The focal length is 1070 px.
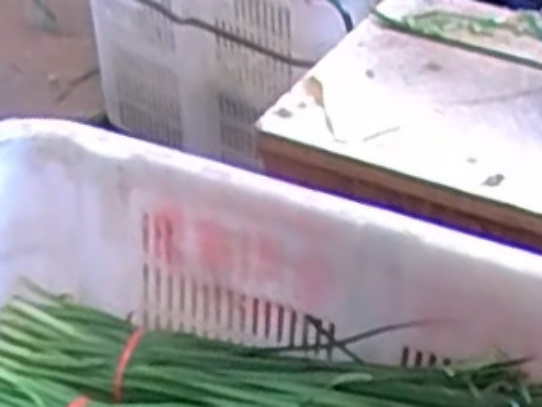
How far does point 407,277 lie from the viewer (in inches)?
30.65

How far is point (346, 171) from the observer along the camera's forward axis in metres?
0.83

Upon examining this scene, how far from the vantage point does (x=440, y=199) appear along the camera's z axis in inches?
31.51

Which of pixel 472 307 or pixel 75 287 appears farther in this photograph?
pixel 75 287

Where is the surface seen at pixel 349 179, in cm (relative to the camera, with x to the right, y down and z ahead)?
(6.1, -1.9, 82.7)

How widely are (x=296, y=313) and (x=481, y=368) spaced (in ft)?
0.51

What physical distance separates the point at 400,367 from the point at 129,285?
24.1 centimetres

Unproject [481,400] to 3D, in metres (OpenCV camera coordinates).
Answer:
(0.155, 0.145, 0.776)

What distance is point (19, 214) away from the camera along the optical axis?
87.4 centimetres

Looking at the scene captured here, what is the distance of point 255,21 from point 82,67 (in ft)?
1.70

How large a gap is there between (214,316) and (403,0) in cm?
38.9

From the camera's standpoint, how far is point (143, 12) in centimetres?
134.6

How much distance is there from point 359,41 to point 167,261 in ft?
0.90

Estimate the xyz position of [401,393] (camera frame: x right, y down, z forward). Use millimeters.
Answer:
(99, 143, 798)

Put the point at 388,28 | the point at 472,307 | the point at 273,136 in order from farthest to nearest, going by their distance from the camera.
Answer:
1. the point at 388,28
2. the point at 273,136
3. the point at 472,307

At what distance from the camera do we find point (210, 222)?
83.9 cm

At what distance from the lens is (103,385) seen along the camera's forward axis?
33.55 inches

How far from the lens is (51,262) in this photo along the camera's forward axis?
90.5 centimetres

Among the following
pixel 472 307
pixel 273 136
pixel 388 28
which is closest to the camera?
pixel 472 307

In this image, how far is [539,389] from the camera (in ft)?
2.50

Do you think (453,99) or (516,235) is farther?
(453,99)

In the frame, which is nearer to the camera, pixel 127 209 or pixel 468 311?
pixel 468 311

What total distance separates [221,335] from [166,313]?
5.4 centimetres
